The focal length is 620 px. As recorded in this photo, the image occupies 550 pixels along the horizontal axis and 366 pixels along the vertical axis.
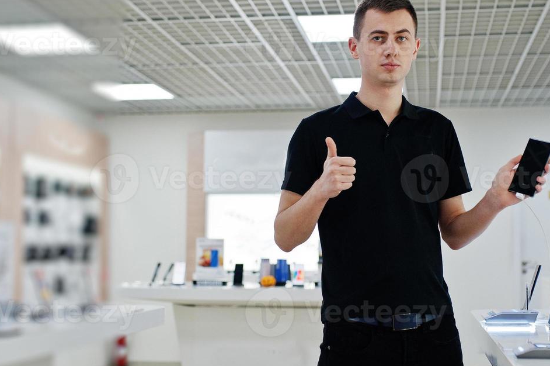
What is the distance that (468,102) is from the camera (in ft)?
10.7

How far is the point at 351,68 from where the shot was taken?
162 inches

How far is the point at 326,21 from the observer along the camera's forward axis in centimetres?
388

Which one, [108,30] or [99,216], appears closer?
[99,216]

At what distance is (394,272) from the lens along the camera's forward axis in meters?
1.65

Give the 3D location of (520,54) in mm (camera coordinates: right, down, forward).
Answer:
(1360, -710, 3361)

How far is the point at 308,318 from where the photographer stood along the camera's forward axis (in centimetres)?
393

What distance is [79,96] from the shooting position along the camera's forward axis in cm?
231

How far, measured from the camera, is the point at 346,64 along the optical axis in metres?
4.12

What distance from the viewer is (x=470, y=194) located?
360 centimetres

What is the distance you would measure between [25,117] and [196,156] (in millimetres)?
1859

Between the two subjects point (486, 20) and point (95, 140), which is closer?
point (95, 140)

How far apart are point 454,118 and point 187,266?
6.34 feet

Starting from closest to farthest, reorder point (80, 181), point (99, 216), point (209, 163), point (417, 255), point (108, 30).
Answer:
1. point (417, 255)
2. point (80, 181)
3. point (99, 216)
4. point (108, 30)
5. point (209, 163)

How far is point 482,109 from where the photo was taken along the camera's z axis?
10.3 feet

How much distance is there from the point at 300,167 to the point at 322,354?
20.5 inches

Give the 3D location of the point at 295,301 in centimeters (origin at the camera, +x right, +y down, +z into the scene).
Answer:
(13, 74, 385)

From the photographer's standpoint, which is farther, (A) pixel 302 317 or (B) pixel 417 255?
(A) pixel 302 317

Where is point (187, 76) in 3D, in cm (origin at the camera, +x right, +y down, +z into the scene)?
(-52, -63, 375)

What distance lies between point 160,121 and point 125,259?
37.8 inches

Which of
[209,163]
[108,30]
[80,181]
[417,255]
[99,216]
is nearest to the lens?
[417,255]

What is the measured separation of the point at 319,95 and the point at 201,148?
0.78 metres

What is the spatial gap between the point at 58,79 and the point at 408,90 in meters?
2.22
